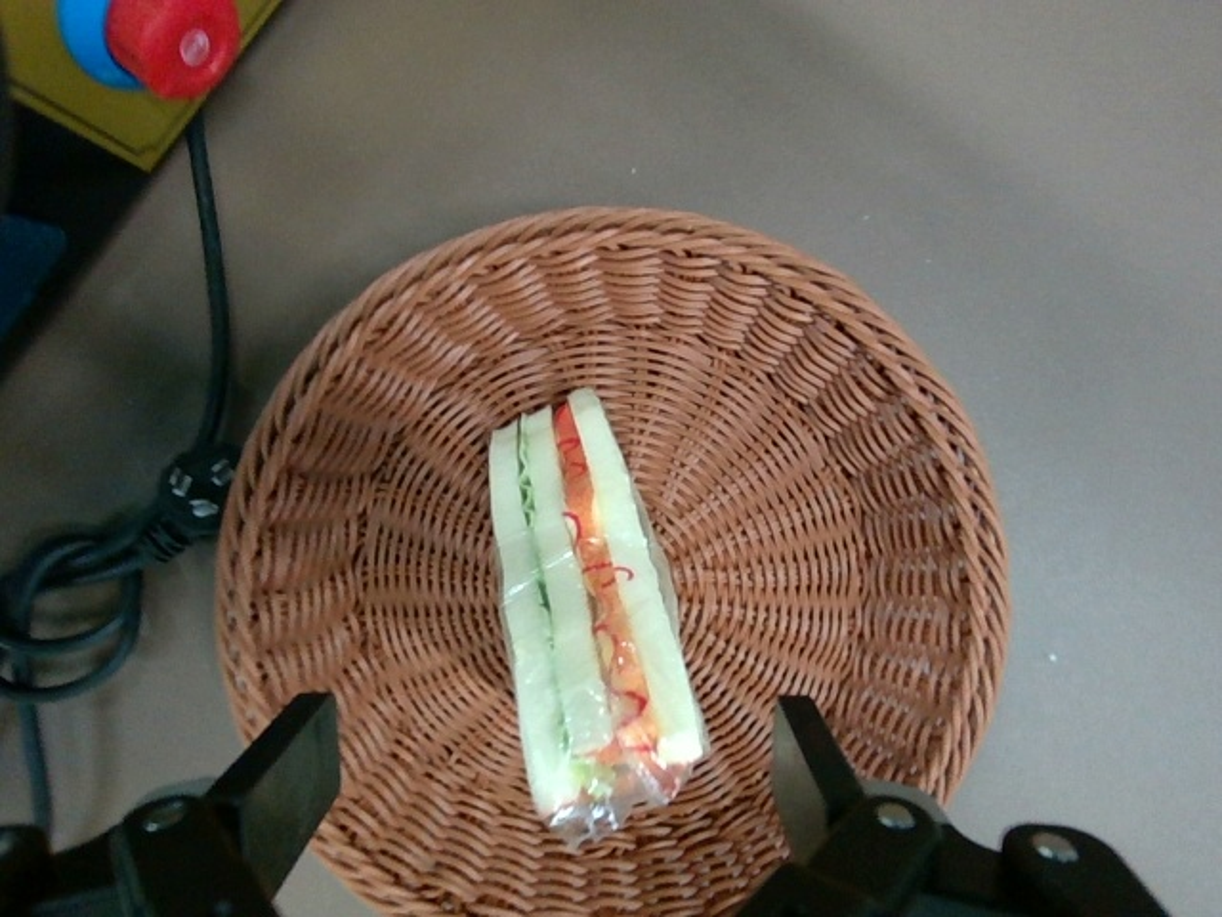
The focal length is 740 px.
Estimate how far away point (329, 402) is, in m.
0.273
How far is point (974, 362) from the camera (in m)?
0.324
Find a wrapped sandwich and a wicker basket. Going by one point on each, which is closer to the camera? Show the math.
Wrapped sandwich: pixel (583, 619), depth ≈ 22.6 cm
Wicker basket: pixel (862, 421), depth ≈ 29.1 cm
Comparison: 22.6 < 29.1
Closer: wrapped sandwich
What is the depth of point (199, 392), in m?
0.319
